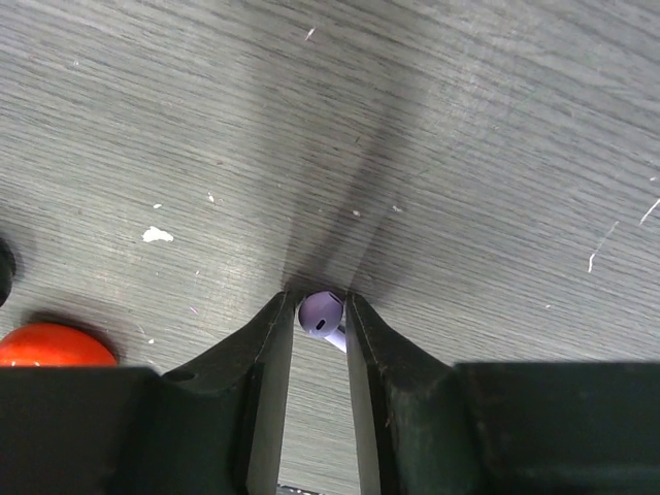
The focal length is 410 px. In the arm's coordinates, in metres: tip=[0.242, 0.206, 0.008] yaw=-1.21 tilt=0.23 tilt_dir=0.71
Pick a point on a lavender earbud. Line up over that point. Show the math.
Lavender earbud: pixel (322, 309)
Spot straight below the gripper: (318, 300)
Gap right in the picture ≈ 0.001 m
Gap up in the picture ≈ 0.001 m
Picture right, in the arm's axes = (cos(yaw), sin(yaw)) = (cos(-1.21), sin(-1.21)) = (0.353, -0.936)
Picture up, in the arm's axes = (-sin(yaw), cos(yaw)) = (0.936, 0.353)
Move = gap right × picture right + gap up × picture up = 0.001 × (0.353, -0.936) + 0.001 × (0.936, 0.353) = (0.001, -0.001) m
Goal = tip + move = (0.242, 0.206) + (0.001, -0.001) = (0.243, 0.205) m
Length of the move = √(0.001² + (-0.001)²) = 0.001 m
Lined up before the move (within 0.02 m)? 0.001 < 0.02, so yes
